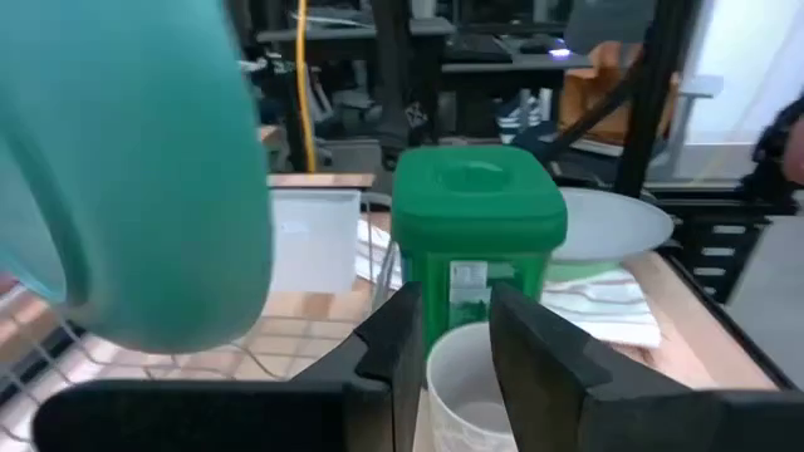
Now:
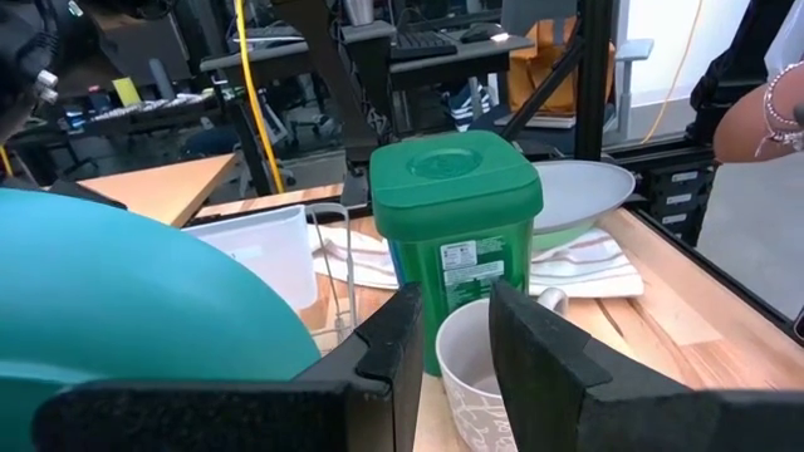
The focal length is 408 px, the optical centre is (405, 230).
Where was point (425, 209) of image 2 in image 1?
[441, 221]
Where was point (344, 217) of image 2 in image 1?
[367, 210]
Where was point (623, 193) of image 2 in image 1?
[658, 237]
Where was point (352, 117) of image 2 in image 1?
[395, 109]
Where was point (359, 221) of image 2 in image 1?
[382, 217]
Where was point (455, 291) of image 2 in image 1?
[458, 310]
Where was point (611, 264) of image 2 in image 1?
[629, 308]
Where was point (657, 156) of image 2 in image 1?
[703, 203]
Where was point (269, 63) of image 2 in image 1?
[324, 44]
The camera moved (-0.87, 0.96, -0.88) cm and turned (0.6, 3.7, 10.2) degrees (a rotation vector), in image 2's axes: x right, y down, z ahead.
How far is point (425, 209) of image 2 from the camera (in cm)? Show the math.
In image 1: (441, 221)
Lens distortion: small
Without the rotation = (441, 221) rotated by (-0.6, -3.7, -10.2) degrees = (413, 221)
Shift in x = 413 - 425 = -12 px
Pixels from centre = 413 - 405 = 8 px
Depth = (focal length × move right - pixels from centre × move ahead) / shift = (408 × (-0.87) - 8 × (-0.88)) / (-12) = (-354.96 - (-7.04)) / (-12) = -347.92 / (-12) = 29.0 cm
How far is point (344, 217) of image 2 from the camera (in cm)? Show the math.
In image 1: (367, 210)
Lens distortion: small
Without the rotation = (367, 210) rotated by (-0.6, -3.7, -10.2) degrees = (338, 224)
Shift in y = 224 - 217 = 7 px, too small to triangulate
Estimated depth ≈ 72.5 cm
